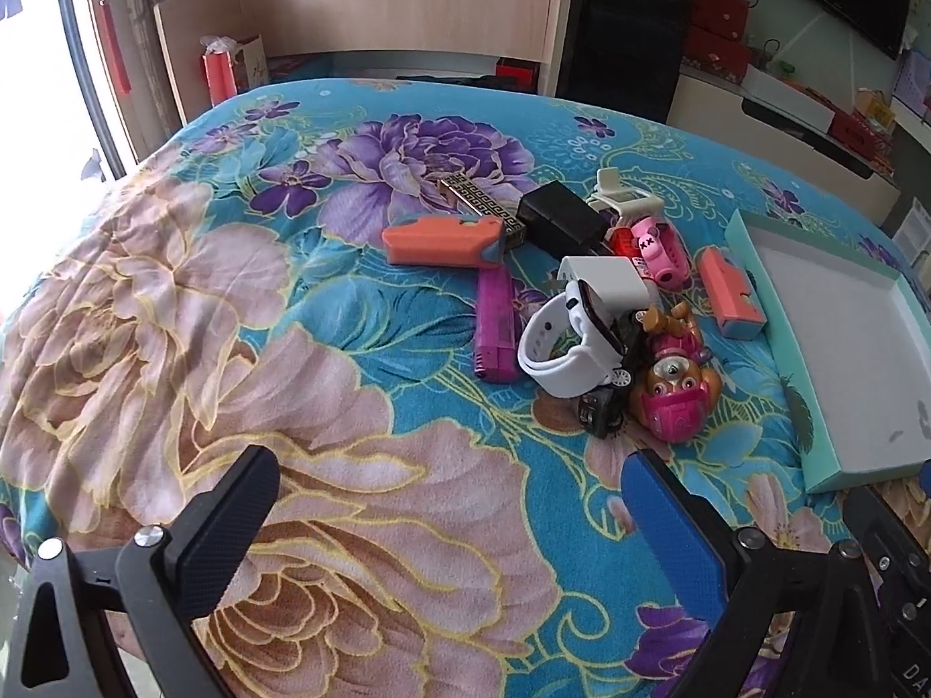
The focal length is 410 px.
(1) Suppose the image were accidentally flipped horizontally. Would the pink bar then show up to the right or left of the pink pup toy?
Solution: right
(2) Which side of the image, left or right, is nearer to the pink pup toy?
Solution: right
